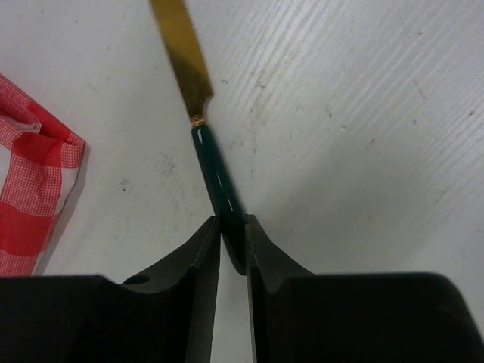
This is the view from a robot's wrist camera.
> If y grows downward from the top of the photo, does the dark green handle have a smaller y than the gold blade?
no
> Working up from the photo's lower edge, would the gold blade be met sooner than the dark green handle?
no
